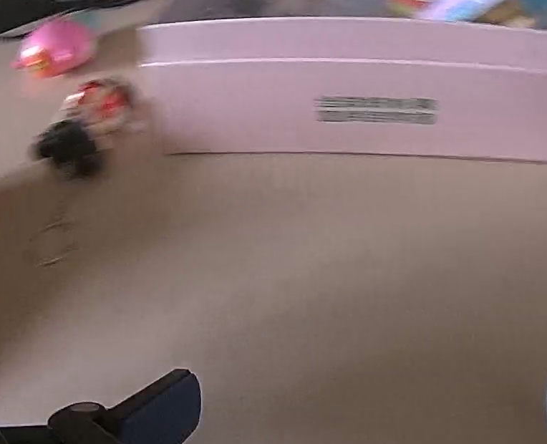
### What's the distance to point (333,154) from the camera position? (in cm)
Approximately 25.9 centimeters

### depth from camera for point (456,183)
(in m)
Approximately 0.238 meters

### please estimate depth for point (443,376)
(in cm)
Approximately 17.8 centimeters

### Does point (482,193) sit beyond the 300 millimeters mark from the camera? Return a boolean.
False

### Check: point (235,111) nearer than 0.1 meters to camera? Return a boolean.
False

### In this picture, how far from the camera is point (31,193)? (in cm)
Approximately 27.5 centimeters

